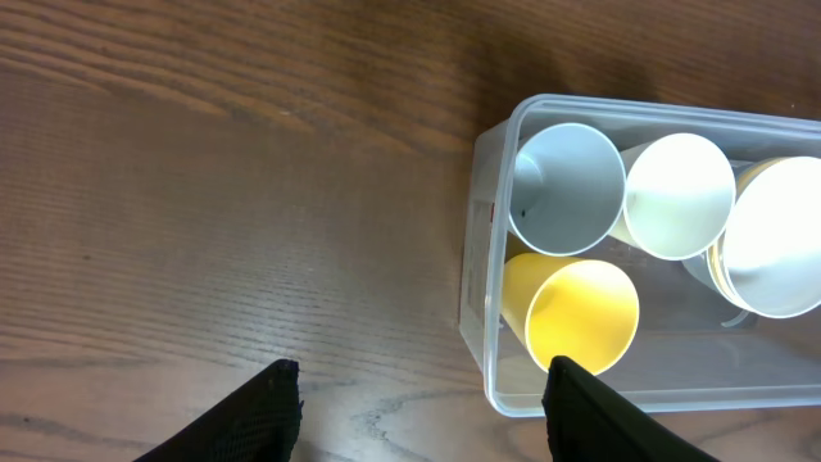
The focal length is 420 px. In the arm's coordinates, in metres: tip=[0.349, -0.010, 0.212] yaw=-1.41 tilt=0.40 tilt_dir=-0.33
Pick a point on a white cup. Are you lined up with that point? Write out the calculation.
White cup: at (568, 173)
Where the gripper would land: (355, 243)
Gap right in the picture ≈ 0.143 m
Gap up in the picture ≈ 0.054 m
Picture right, in the arm's axes = (cos(yaw), sin(yaw)) = (cos(-1.41), sin(-1.41)) = (0.160, -0.987)
Picture up, in the arm's axes = (-sin(yaw), cos(yaw)) = (0.987, 0.160)
Move = gap right × picture right + gap up × picture up = 0.143 × (0.160, -0.987) + 0.054 × (0.987, 0.160) = (0.076, -0.133) m
Target = tip + move = (0.349, -0.010) + (0.076, -0.133) = (0.425, -0.143) m
Distance to move = √(0.076² + (-0.133)²) = 0.153 m
Lined up (within 0.02 m)? 0.153 ≥ 0.02, so no
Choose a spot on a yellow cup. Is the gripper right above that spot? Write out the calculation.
Yellow cup: at (568, 295)
Where the gripper would land: (355, 243)
Gap right in the picture ≈ 0.151 m
Gap up in the picture ≈ -0.035 m
Picture right, in the arm's axes = (cos(yaw), sin(yaw)) = (cos(-1.41), sin(-1.41)) = (0.160, -0.987)
Picture up, in the arm's axes = (-sin(yaw), cos(yaw)) = (0.987, 0.160)
Move = gap right × picture right + gap up × picture up = 0.151 × (0.160, -0.987) + (-0.035) × (0.987, 0.160) = (-0.010, -0.155) m
Target = tip + move = (0.349, -0.010) + (-0.010, -0.155) = (0.339, -0.165) m
Distance to move = √((-0.010)² + (-0.155)²) = 0.155 m
Lined up (within 0.02 m)? 0.155 ≥ 0.02, so no
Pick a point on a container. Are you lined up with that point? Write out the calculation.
Container: at (711, 358)
Where the gripper would land: (355, 243)
Gap right in the picture ≈ 0.310 m
Gap up in the picture ≈ -0.105 m
Picture right, in the arm's axes = (cos(yaw), sin(yaw)) = (cos(-1.41), sin(-1.41)) = (0.160, -0.987)
Picture up, in the arm's axes = (-sin(yaw), cos(yaw)) = (0.987, 0.160)
Move = gap right × picture right + gap up × picture up = 0.310 × (0.160, -0.987) + (-0.105) × (0.987, 0.160) = (-0.054, -0.323) m
Target = tip + move = (0.349, -0.010) + (-0.054, -0.323) = (0.295, -0.333) m
Distance to move = √((-0.054)² + (-0.323)²) = 0.327 m
Lined up (within 0.02 m)? 0.327 ≥ 0.02, so no
